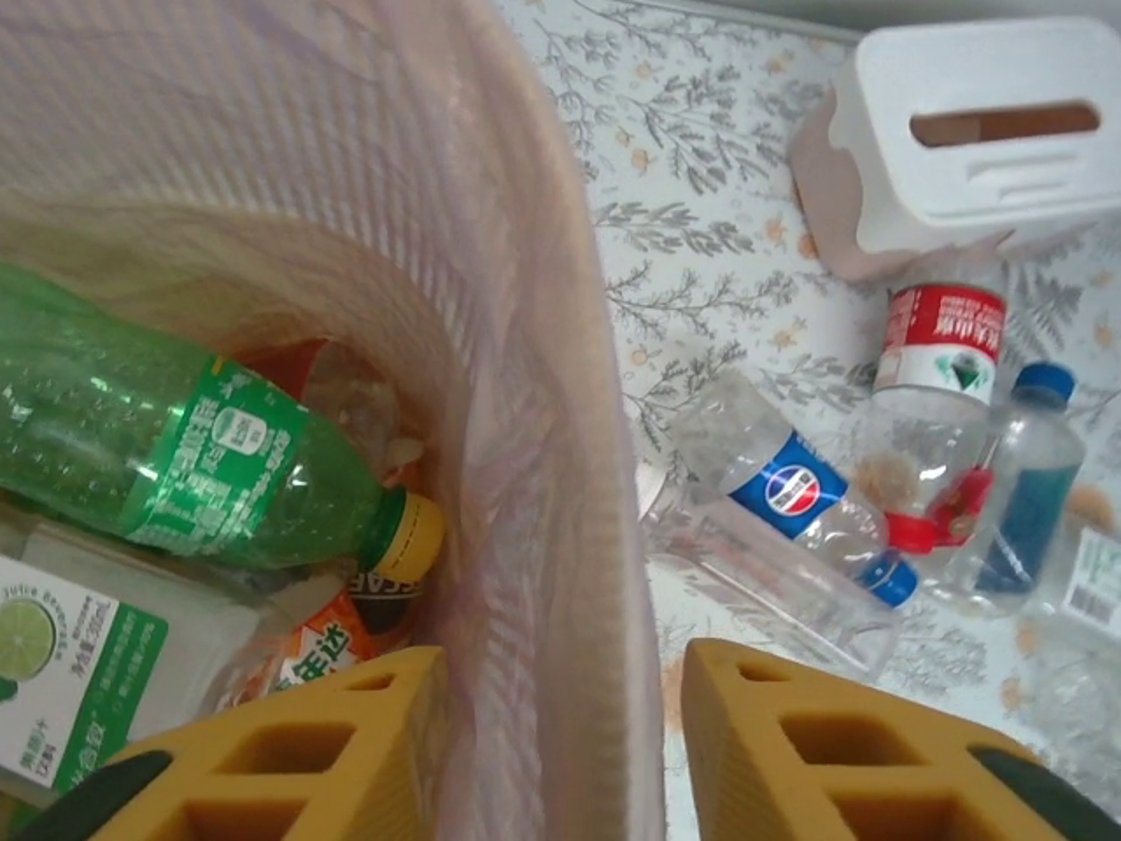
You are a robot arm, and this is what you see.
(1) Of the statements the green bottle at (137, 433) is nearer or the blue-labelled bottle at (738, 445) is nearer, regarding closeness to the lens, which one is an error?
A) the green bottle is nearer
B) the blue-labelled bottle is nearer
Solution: B
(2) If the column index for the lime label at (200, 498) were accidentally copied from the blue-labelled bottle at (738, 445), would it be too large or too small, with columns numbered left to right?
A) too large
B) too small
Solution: A
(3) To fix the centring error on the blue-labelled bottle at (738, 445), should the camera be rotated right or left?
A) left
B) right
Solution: B
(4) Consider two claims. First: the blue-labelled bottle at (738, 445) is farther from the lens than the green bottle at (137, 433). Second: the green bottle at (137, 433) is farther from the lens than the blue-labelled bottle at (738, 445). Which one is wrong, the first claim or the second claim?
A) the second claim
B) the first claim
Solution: A
